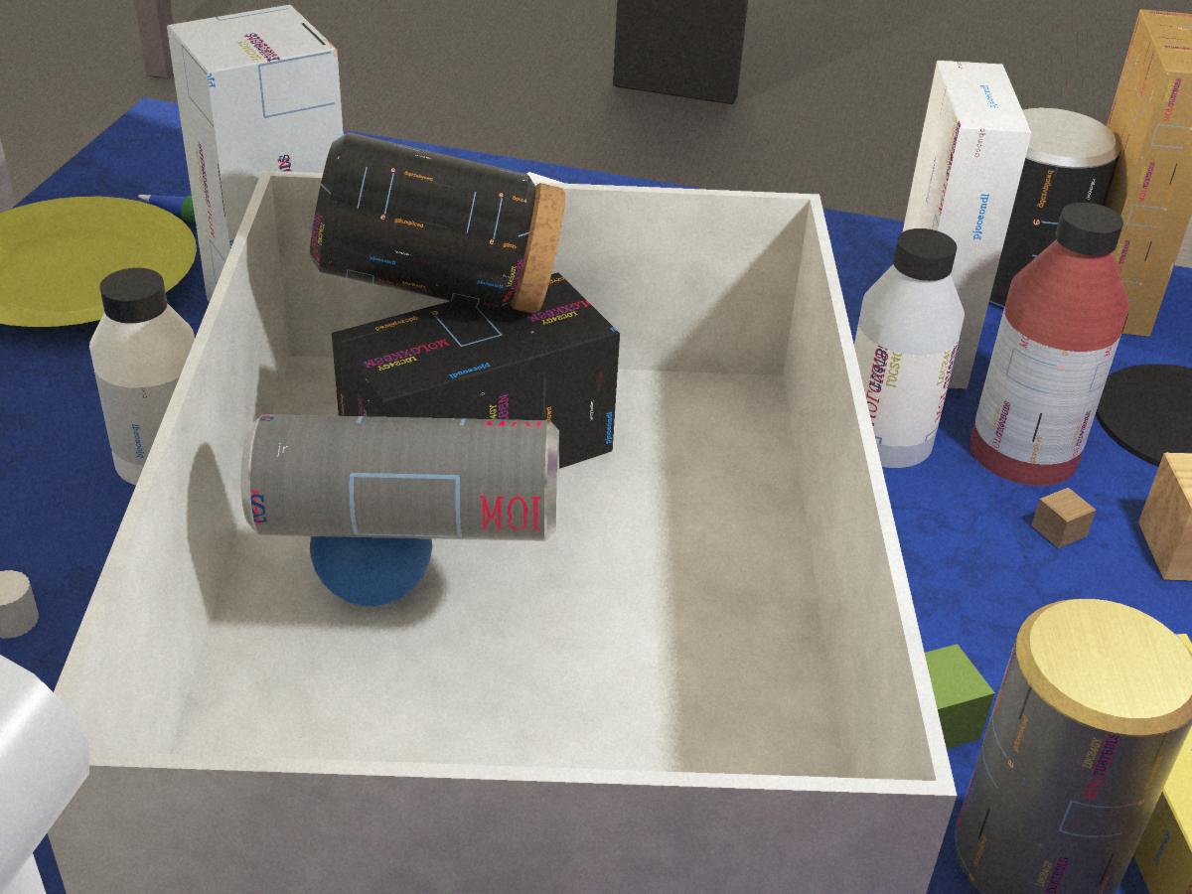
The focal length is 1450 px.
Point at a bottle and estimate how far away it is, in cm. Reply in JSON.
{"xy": [1053, 352], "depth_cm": 73.2}
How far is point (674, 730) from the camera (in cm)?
63.6
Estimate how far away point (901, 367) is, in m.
0.75
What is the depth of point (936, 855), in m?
0.49
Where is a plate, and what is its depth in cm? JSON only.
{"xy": [80, 253], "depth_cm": 91.9}
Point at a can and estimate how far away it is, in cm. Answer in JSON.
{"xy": [401, 477], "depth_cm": 60.9}
